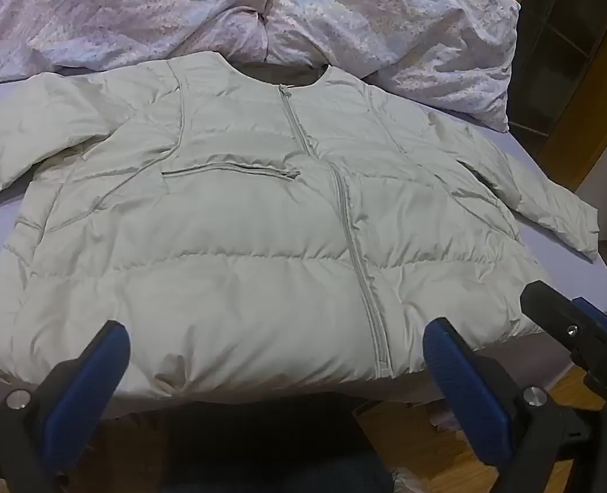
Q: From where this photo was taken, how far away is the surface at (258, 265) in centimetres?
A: Maybe 24.9 cm.
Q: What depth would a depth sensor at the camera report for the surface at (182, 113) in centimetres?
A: 39.6 cm.
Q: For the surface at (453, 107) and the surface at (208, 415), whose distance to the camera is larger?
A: The surface at (453, 107) is further away.
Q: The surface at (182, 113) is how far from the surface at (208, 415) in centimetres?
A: My estimate is 41.0 cm.
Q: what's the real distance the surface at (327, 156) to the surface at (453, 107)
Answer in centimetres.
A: That's roughly 45.7 cm.
